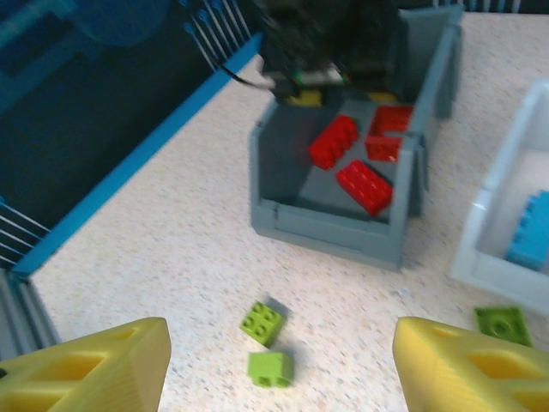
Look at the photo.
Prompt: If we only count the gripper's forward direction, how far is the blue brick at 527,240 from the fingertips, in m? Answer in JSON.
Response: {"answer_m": 0.154}

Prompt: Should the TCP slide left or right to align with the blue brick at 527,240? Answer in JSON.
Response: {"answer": "right"}

